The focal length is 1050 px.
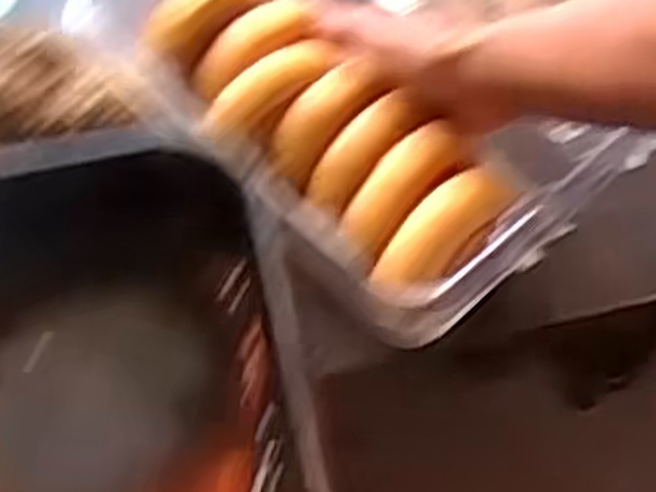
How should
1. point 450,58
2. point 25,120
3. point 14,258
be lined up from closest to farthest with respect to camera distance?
point 14,258
point 450,58
point 25,120

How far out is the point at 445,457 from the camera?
134.8 cm

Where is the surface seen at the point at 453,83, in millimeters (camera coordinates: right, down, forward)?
(69, -89, 569)

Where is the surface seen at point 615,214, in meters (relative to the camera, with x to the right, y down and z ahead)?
(0.187, -0.020, 0.674)

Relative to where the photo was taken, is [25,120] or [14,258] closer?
[14,258]

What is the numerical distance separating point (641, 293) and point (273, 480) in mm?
427

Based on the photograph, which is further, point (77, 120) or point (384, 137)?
point (77, 120)

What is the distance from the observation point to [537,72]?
51.5 cm

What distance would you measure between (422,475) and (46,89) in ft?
2.675

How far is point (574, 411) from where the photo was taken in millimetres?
1353

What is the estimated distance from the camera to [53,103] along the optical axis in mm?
693

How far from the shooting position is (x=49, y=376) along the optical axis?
30.6 centimetres

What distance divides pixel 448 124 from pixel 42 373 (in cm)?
34.3

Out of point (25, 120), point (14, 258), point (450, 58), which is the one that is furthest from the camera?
point (25, 120)

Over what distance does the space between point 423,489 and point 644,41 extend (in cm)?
98.2

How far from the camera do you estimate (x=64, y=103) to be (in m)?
0.692

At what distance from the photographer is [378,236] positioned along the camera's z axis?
584 mm

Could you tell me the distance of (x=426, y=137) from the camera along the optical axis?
0.593m

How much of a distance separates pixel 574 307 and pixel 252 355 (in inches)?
15.68

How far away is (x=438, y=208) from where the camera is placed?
1.857 feet

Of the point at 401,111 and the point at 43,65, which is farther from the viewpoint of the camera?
the point at 43,65

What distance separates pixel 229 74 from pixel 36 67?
145 mm

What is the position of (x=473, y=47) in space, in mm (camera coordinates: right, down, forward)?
(77, -105, 547)
